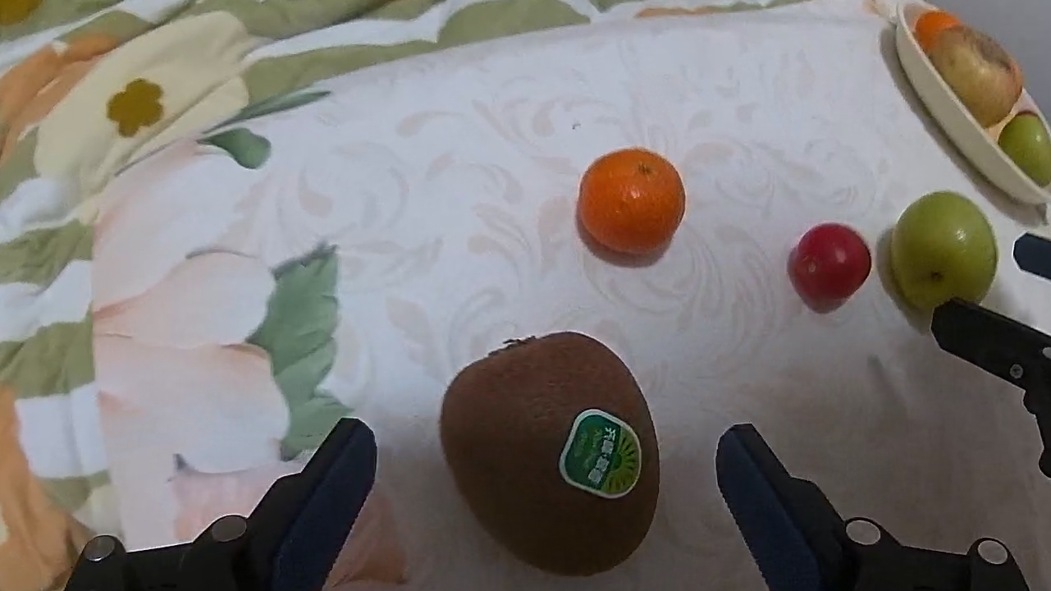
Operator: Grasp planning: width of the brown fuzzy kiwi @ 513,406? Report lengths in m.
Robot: 0.049
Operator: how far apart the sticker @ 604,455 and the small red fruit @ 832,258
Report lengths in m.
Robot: 0.118
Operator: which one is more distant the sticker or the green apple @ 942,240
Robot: green apple
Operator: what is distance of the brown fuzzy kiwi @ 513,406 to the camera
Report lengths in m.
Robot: 0.110
